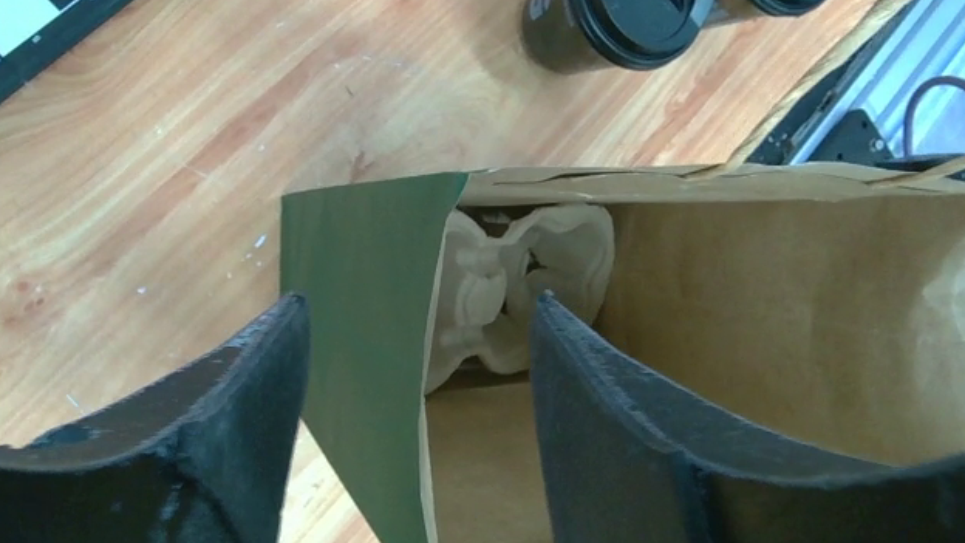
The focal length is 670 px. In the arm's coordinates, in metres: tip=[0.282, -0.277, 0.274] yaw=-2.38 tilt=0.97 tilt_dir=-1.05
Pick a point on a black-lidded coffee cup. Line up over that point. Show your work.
Black-lidded coffee cup: at (616, 11)
Where the gripper would land: (276, 274)
Error right in the image ≈ 0.164 m
Error up in the image ≈ 0.143 m
Image right, in the arm's axes = (cos(yaw), sin(yaw)) = (cos(-2.38), sin(-2.38)) = (-0.724, -0.690)
Image up, in the arm's axes = (-sin(yaw), cos(yaw)) = (0.690, -0.724)
Move = error right · image right + error up · image up = 0.164 · (-0.724, -0.690) + 0.143 · (0.690, -0.724) = (-0.020, -0.217) m
Target = tip + move = (0.282, -0.277) + (-0.020, -0.217) = (0.262, -0.494) m
Distance to move = √((-0.020)² + (-0.217)²) = 0.218 m
Lined up before moving (within 0.02 m)? 0.218 ≥ 0.02, so no
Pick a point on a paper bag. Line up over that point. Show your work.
Paper bag: at (829, 297)
Where the gripper would land: (276, 274)
Error right in the image ≈ 0.216 m
Error up in the image ≈ -0.005 m
Image right, in the arm's axes = (cos(yaw), sin(yaw)) = (cos(-2.38), sin(-2.38)) = (-0.724, -0.690)
Image up, in the arm's axes = (-sin(yaw), cos(yaw)) = (0.690, -0.724)
Move = error right · image right + error up · image up = 0.216 · (-0.724, -0.690) + (-0.005) · (0.690, -0.724) = (-0.160, -0.145) m
Target = tip + move = (0.282, -0.277) + (-0.160, -0.145) = (0.122, -0.422) m
Distance to move = √((-0.160)² + (-0.145)²) = 0.216 m
Lined up before moving (within 0.02 m)? 0.216 ≥ 0.02, so no
